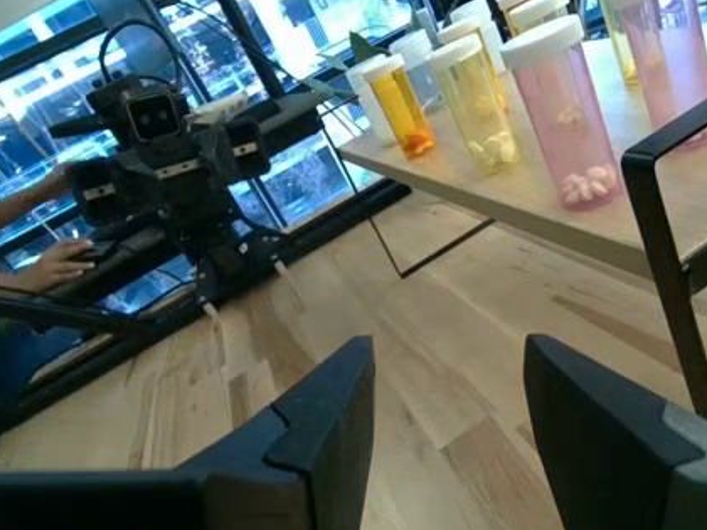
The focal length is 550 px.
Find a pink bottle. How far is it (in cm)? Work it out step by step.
Pixel: (542, 51)
Opposite edges: (534, 129), (599, 103)
Size in the image = sqrt((599 - 534)^2 + (129 - 103)^2) = 70 px
True size ≈ 2.4 cm
Distance = focal length * true size / size in the image = 550 * 2.4 / 70 = 18.9 cm
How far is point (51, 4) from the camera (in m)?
3.111
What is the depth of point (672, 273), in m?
0.148
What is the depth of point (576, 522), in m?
0.082
